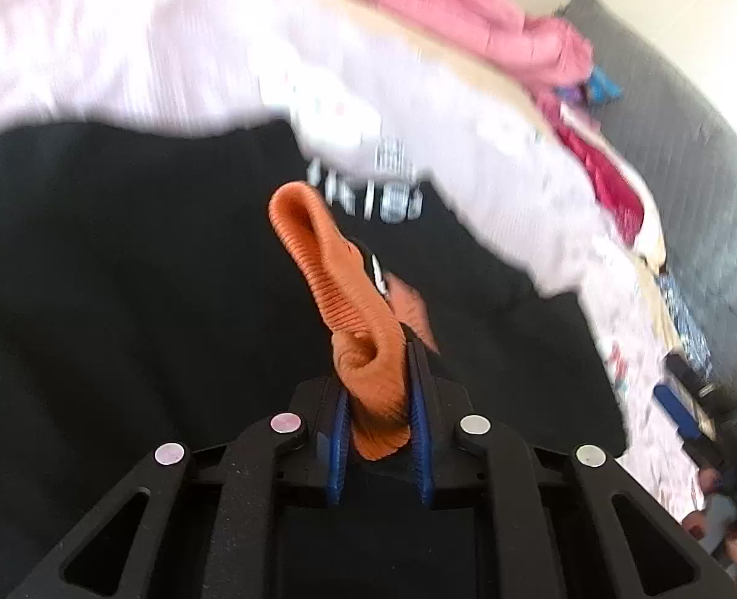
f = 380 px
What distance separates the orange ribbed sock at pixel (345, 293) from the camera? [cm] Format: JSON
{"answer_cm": 11.1}

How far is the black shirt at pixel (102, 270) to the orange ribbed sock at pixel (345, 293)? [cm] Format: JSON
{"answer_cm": 10.5}

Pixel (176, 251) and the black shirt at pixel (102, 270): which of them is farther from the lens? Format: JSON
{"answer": "pixel (176, 251)"}

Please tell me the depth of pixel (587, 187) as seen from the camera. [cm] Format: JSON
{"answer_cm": 69.1}

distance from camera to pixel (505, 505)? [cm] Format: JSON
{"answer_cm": 5.5}

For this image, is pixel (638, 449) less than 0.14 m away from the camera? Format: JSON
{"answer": false}

